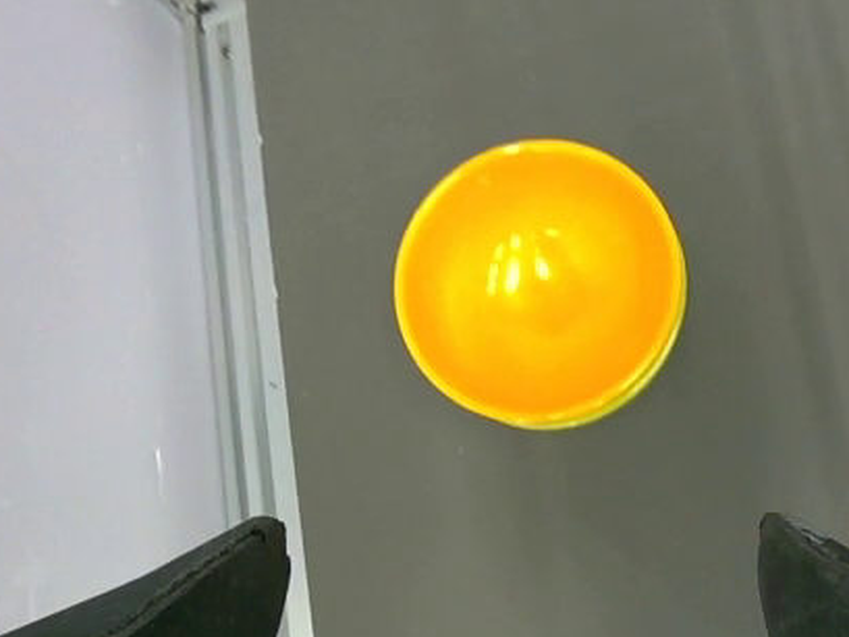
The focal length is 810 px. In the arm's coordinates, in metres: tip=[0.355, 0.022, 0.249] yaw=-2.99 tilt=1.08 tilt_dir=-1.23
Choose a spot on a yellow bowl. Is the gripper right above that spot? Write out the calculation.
Yellow bowl: at (540, 272)
Where the gripper would land: (700, 559)
Offset right in the picture ~ -0.053 m
Offset up in the picture ~ 0.117 m
Picture right, in the arm's axes = (cos(yaw), sin(yaw)) = (cos(-2.99), sin(-2.99)) = (-0.989, -0.151)
Picture up, in the arm's axes = (-sin(yaw), cos(yaw)) = (0.151, -0.989)
Move = offset right * picture right + offset up * picture up = -0.053 * (-0.989, -0.151) + 0.117 * (0.151, -0.989) = (0.070, -0.108) m
Goal = tip + move = (0.355, 0.022) + (0.070, -0.108) = (0.425, -0.086) m
Length of the move = sqrt(0.070**2 + (-0.108)**2) = 0.129 m
Lined up (within 0.02 m)? 0.129 >= 0.02, so no
